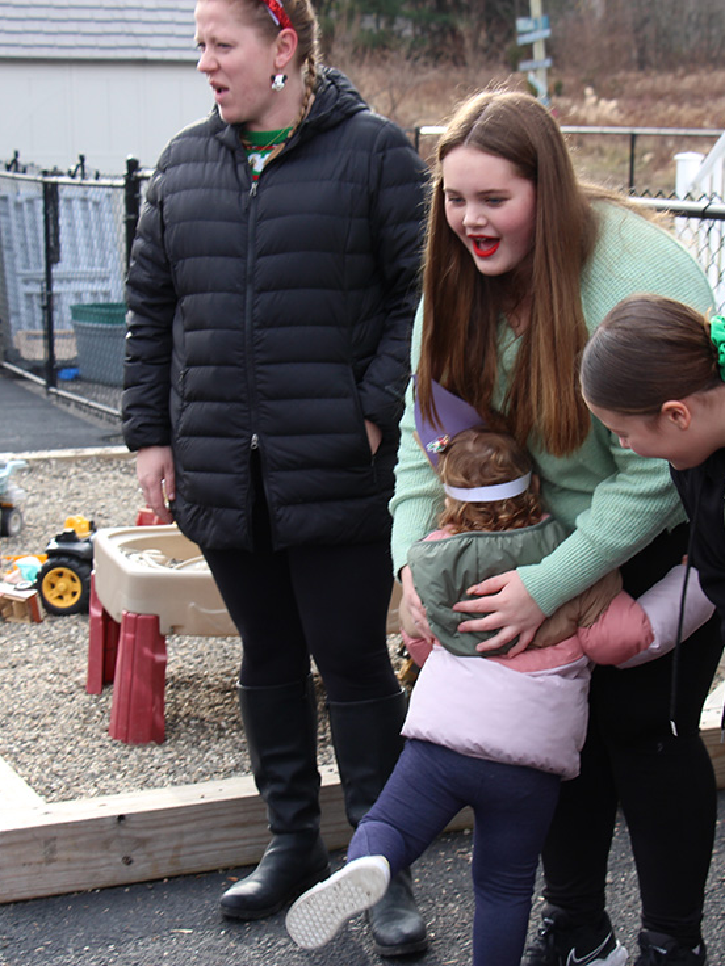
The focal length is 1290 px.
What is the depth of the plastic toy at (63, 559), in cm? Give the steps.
Edge pixels: (73, 515), (63, 615)
Actual size ≈ 36.8 cm
Apparent size = sqrt((73 - 63)^2 + (615 - 515)^2) = 100 px
Distance = focal length * actual size / apparent size = 1290 * 36.8 / 100 = 474.7 cm
